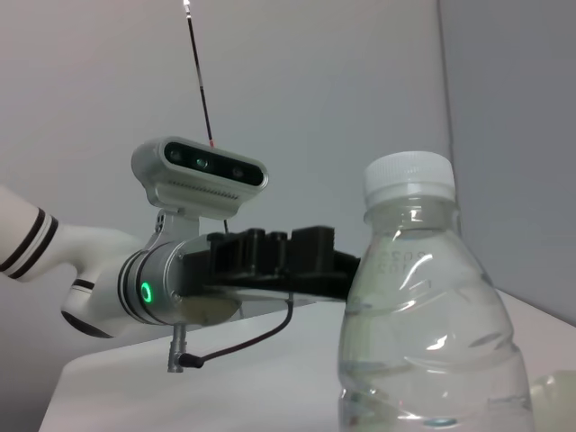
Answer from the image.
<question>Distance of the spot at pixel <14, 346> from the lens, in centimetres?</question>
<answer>72.9 centimetres</answer>
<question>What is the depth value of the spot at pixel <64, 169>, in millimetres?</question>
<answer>709 millimetres</answer>
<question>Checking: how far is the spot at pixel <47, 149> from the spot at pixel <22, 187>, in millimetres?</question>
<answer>58 millimetres</answer>
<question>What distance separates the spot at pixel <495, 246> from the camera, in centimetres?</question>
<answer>75.4 centimetres</answer>
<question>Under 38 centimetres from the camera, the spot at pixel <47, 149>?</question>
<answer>no</answer>
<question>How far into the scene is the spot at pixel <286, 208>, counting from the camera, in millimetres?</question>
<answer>784 millimetres</answer>
